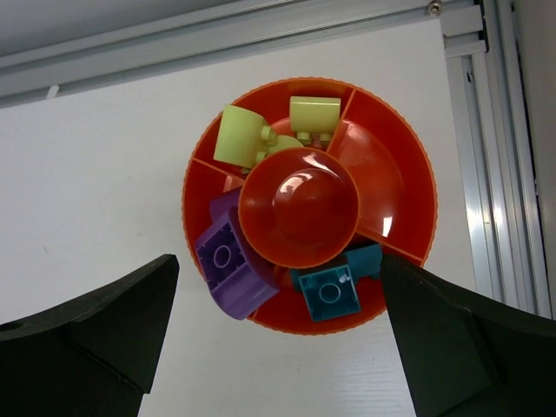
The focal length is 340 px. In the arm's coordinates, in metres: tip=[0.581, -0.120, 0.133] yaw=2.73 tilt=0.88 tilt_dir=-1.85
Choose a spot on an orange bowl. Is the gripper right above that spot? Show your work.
Orange bowl: at (407, 187)
Spot straight below the gripper: (287, 254)
Gap right in the picture ≈ 0.071 m
Gap up in the picture ≈ 0.038 m
Picture right, in the arm's axes = (cos(yaw), sin(yaw)) = (cos(2.73), sin(2.73)) = (-0.916, 0.400)
Picture up, in the arm's axes = (-sin(yaw), cos(yaw)) = (-0.400, -0.916)
Move = gap right × picture right + gap up × picture up = 0.071 × (-0.916, 0.400) + 0.038 × (-0.400, -0.916) = (-0.080, -0.006) m
New position = tip + move = (0.581, -0.120) + (-0.080, -0.006) = (0.501, -0.126) m
Length of the move = √((-0.080)² + (-0.006)²) = 0.080 m
Lined up (within 0.02 m)? 0.080 ≥ 0.02, so no
